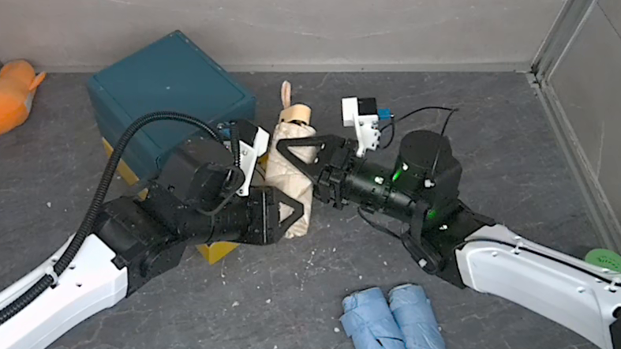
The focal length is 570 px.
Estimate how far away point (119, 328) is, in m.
0.887
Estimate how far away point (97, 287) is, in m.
0.504
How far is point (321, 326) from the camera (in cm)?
88.4
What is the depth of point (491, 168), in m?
1.080
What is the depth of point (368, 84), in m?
1.212
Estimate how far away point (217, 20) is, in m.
1.171
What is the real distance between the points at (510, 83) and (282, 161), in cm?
71.0
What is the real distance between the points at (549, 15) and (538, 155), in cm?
29.5
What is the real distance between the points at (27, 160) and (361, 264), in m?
0.640
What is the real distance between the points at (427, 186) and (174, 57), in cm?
48.0
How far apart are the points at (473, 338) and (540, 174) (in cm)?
36.2
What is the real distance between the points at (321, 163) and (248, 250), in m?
0.311
